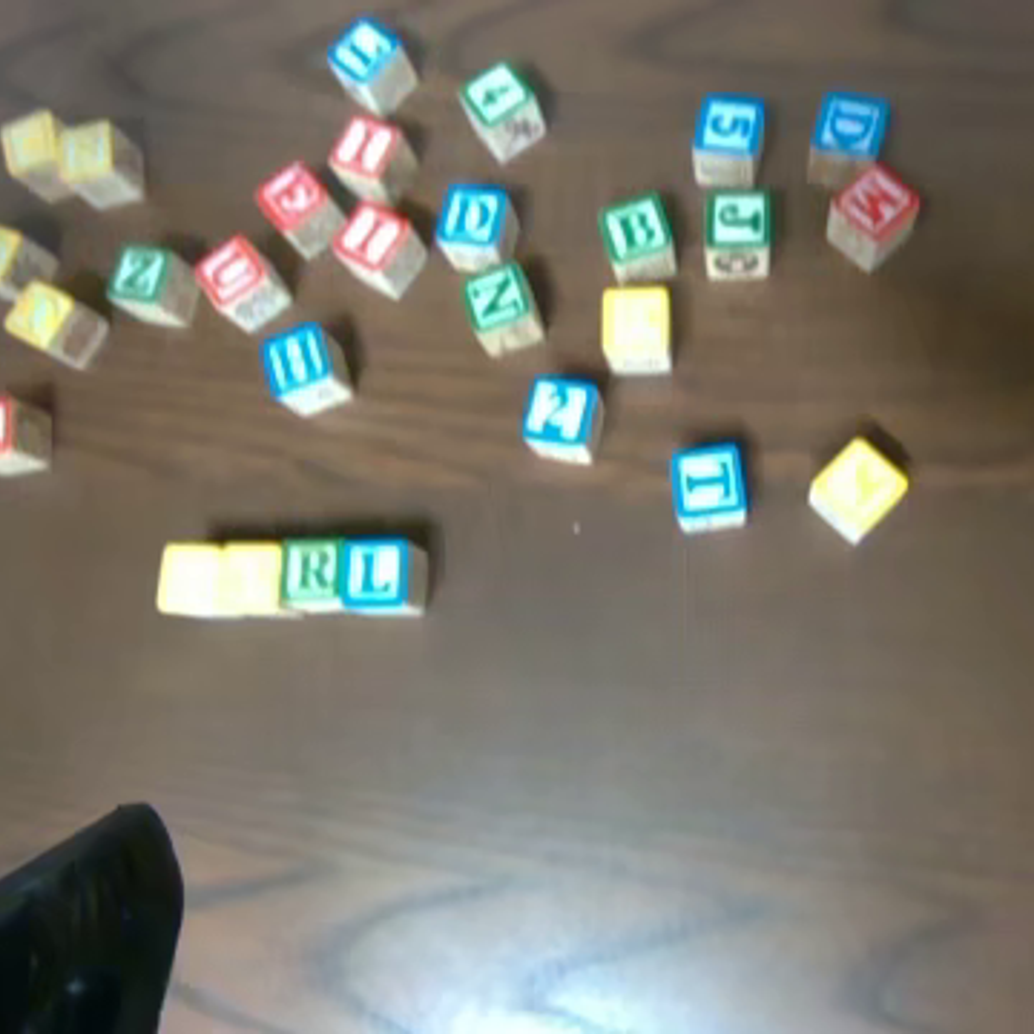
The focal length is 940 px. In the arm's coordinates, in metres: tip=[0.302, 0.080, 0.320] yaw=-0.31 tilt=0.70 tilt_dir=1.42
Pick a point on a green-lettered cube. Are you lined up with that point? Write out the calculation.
Green-lettered cube: pixel (501, 303)
Where the gripper would land, going straight down: (715, 787)
Error right in the image: about -0.095 m
Error up in the image: about 0.218 m
Image right, in the arm's axes = (cos(yaw), sin(yaw)) = (cos(-0.31), sin(-0.31)) = (0.952, -0.305)
Image up, in the arm's axes = (-sin(yaw), cos(yaw)) = (0.305, 0.952)
Move = error right * image right + error up * image up = -0.095 * (0.952, -0.305) + 0.218 * (0.305, 0.952) = (-0.024, 0.237) m
Target = tip + move = (0.302, 0.080) + (-0.024, 0.237) = (0.278, 0.317) m
Length of the move = sqrt((-0.024)^2 + 0.237^2) = 0.238 m
Lined up (within 0.02 m)? 0.238 >= 0.02, so no
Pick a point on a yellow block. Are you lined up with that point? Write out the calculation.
Yellow block: pixel (188, 558)
Where the gripper would land, going straight down: (715, 787)
Error right in the image: about -0.242 m
Error up in the image: about 0.100 m
Image right, in the arm's axes = (cos(yaw), sin(yaw)) = (cos(-0.31), sin(-0.31)) = (0.952, -0.305)
Image up, in the arm's axes = (-sin(yaw), cos(yaw)) = (0.305, 0.952)
Move = error right * image right + error up * image up = -0.242 * (0.952, -0.305) + 0.100 * (0.305, 0.952) = (-0.200, 0.169) m
Target = tip + move = (0.302, 0.080) + (-0.200, 0.169) = (0.102, 0.249) m
Length of the move = sqrt((-0.200)^2 + 0.169^2) = 0.262 m
Lined up (within 0.02 m)? 0.262 >= 0.02, so no
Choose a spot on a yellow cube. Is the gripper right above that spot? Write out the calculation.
Yellow cube: pixel (860, 486)
Where the gripper would land, going straight down: (715, 787)
Error right in the image: about 0.065 m
Error up in the image: about 0.125 m
Image right, in the arm's axes = (cos(yaw), sin(yaw)) = (cos(-0.31), sin(-0.31)) = (0.952, -0.305)
Image up, in the arm's axes = (-sin(yaw), cos(yaw)) = (0.305, 0.952)
Move = error right * image right + error up * image up = 0.065 * (0.952, -0.305) + 0.125 * (0.305, 0.952) = (0.100, 0.099) m
Target = tip + move = (0.302, 0.080) + (0.100, 0.099) = (0.402, 0.179) m
Length of the move = sqrt(0.100^2 + 0.099^2) = 0.141 m
Lined up (within 0.02 m)? 0.141 >= 0.02, so no
